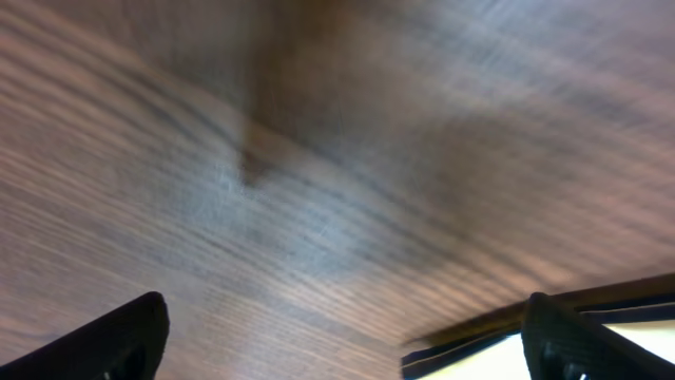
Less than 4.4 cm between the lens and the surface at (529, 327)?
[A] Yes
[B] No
[B] No
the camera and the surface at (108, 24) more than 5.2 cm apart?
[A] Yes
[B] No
[A] Yes
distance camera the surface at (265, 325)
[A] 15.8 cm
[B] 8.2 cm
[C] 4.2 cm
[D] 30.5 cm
[A] 15.8 cm
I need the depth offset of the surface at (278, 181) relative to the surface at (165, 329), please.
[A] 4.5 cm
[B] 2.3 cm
[B] 2.3 cm
